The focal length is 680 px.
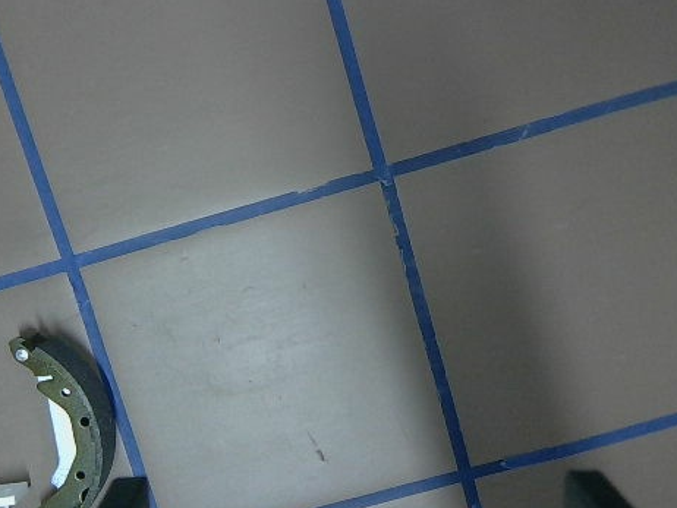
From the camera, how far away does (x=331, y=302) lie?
504mm

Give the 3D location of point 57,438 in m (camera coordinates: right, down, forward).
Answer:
(-0.213, 0.140, 0.507)

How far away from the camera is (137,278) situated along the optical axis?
49.6cm

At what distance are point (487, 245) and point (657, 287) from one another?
128 millimetres

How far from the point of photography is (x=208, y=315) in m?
0.502

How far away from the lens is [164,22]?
470mm

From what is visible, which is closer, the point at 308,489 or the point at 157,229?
the point at 157,229

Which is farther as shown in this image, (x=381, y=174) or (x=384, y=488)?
(x=384, y=488)

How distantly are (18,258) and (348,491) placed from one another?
0.305 meters

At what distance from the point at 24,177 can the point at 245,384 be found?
22.3cm

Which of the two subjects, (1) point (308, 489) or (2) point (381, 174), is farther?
(1) point (308, 489)

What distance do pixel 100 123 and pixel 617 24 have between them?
14.60 inches

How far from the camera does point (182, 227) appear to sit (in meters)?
0.492

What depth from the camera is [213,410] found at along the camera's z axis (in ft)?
1.683

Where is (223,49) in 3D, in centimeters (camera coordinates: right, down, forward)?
(-8.1, -14.5, 47.4)

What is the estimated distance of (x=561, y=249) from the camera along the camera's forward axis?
504 millimetres

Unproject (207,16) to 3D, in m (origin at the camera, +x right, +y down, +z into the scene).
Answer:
(-0.092, -0.167, 0.471)

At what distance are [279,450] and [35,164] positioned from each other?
279 mm

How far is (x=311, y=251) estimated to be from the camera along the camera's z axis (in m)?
0.498

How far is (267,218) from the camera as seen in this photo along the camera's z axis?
1.618 feet

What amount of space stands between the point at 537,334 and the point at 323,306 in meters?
0.159
